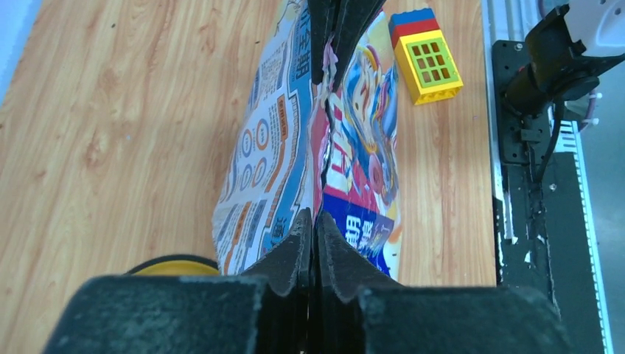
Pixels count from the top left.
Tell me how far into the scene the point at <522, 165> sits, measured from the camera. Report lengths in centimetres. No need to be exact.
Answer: 44
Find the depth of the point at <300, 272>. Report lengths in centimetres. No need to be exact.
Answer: 8
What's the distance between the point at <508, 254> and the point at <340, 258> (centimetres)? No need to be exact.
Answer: 41
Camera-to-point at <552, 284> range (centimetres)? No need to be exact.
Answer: 40
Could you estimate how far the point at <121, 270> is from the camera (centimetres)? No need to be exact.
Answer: 40
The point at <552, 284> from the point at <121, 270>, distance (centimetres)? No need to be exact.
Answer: 54
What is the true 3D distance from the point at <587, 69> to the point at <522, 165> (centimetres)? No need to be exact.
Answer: 15
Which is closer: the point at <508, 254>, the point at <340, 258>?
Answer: point at <340, 258>
